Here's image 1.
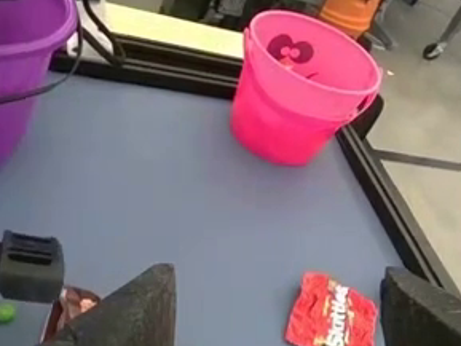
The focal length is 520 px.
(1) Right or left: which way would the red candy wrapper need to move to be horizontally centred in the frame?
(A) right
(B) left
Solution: (B)
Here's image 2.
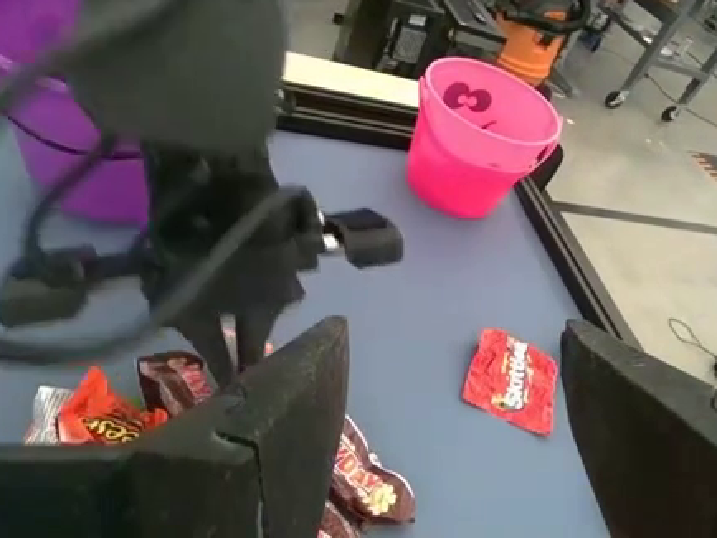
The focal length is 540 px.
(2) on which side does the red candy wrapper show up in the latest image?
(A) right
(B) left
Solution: (A)
